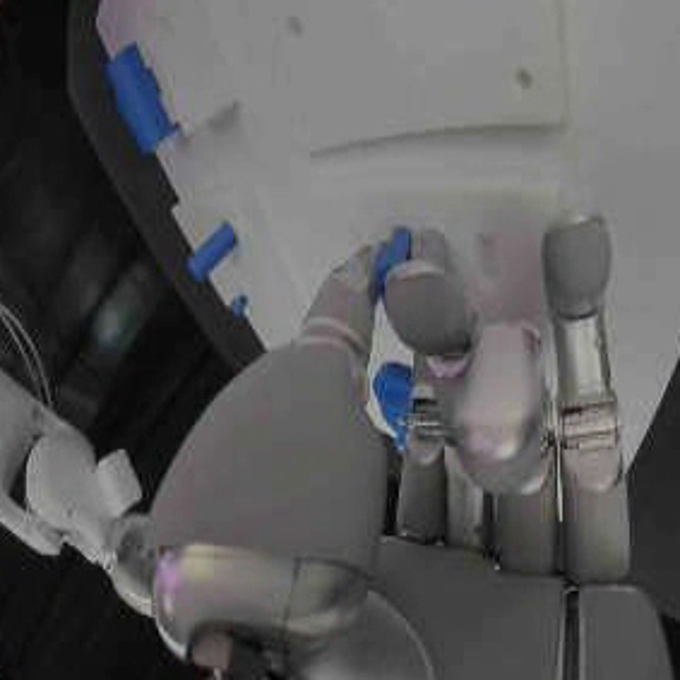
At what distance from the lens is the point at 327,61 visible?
107 millimetres

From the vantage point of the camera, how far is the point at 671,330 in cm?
7.6

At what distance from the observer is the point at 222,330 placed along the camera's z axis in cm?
54.6

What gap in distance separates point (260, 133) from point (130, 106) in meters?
0.104

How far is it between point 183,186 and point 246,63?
0.533 ft

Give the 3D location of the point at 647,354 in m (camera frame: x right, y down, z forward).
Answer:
(0.117, 0.004, 0.088)

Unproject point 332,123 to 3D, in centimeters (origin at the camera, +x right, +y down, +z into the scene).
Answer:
(-0.5, -7.1, 12.3)

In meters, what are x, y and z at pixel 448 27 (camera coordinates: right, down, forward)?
(0.028, -0.074, 0.075)

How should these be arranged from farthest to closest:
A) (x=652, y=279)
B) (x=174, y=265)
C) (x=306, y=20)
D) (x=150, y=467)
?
1. (x=150, y=467)
2. (x=174, y=265)
3. (x=306, y=20)
4. (x=652, y=279)

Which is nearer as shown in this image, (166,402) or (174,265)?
(174,265)

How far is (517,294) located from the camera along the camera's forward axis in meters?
0.109

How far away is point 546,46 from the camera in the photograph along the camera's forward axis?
0.201 ft

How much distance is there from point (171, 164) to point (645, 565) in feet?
1.620

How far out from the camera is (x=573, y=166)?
0.077m

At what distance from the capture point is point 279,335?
0.298 metres

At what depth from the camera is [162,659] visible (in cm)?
68.8

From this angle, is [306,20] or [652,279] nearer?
[652,279]

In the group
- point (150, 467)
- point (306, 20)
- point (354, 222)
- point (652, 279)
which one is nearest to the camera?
point (652, 279)

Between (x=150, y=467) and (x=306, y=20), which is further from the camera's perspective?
(x=150, y=467)

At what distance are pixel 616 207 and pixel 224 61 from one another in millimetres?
182

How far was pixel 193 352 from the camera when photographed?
140.5cm

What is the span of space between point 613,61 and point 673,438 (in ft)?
0.452

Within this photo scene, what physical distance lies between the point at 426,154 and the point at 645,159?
0.075 metres
